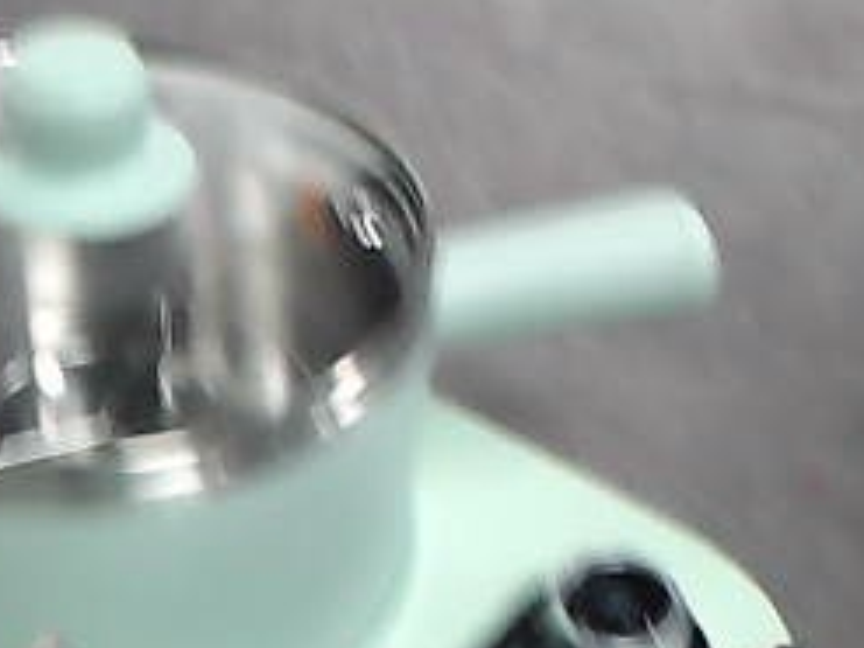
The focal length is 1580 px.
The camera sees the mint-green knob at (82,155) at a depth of 32.7 centimeters.
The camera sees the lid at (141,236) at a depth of 33.8 centimeters.
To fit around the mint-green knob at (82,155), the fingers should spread 4.3 centimeters.
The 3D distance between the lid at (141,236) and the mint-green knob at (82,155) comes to 2.2 centimeters.
